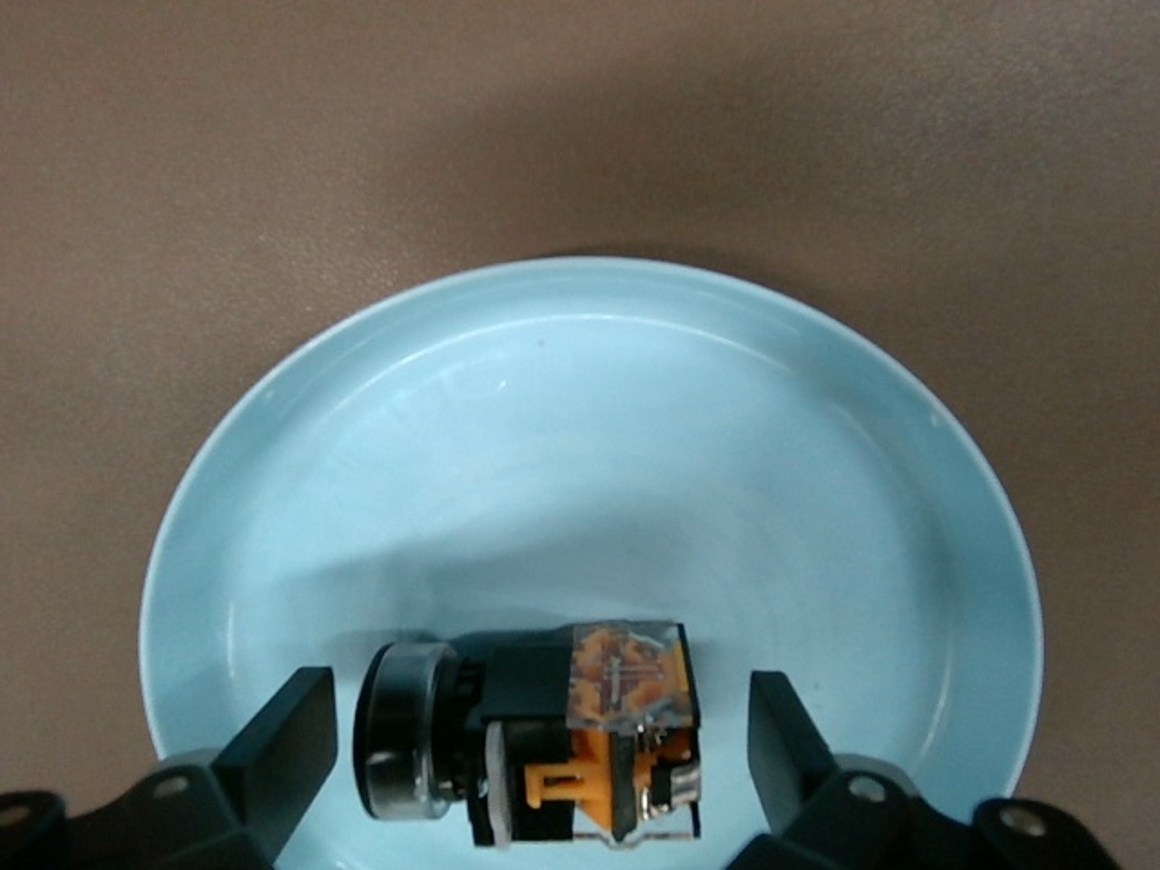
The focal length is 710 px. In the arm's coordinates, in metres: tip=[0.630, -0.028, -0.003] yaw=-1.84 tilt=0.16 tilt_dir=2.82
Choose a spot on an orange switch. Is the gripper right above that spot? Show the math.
Orange switch: pixel (580, 736)
Spot straight below the gripper: (541, 708)
Offset right in the image ≈ 0.010 m
Offset up in the image ≈ 0.015 m, after correcting for the viewing angle (in raw pixels, the point is below the landing spot)
Image right, in the arm's axes = (cos(yaw), sin(yaw)) = (cos(-1.84), sin(-1.84)) = (-0.266, -0.964)
Image up, in the arm's axes = (-sin(yaw), cos(yaw)) = (0.964, -0.266)
Move = offset right × image right + offset up × image up = 0.010 × (-0.266, -0.964) + 0.015 × (0.964, -0.266) = (0.012, -0.014) m
Goal = tip + move = (0.630, -0.028) + (0.012, -0.014) = (0.642, -0.042) m
Length of the move = √(0.012² + (-0.014)²) = 0.018 m
Lined up (within 0.02 m)? 0.018 < 0.02, so yes
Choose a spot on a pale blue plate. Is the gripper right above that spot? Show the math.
Pale blue plate: pixel (599, 417)
Spot straight below the gripper: (541, 708)
Offset right in the image ≈ 0.015 m
Offset up in the image ≈ 0.070 m
Image right, in the arm's axes = (cos(yaw), sin(yaw)) = (cos(-1.84), sin(-1.84)) = (-0.266, -0.964)
Image up, in the arm's axes = (-sin(yaw), cos(yaw)) = (0.964, -0.266)
Move = offset right × image right + offset up × image up = 0.015 × (-0.266, -0.964) + 0.070 × (0.964, -0.266) = (0.063, -0.033) m
Goal = tip + move = (0.630, -0.028) + (0.063, -0.033) = (0.693, -0.061) m
Length of the move = √(0.063² + (-0.033)²) = 0.071 m
Lined up (within 0.02 m)? 0.071 ≥ 0.02, so no
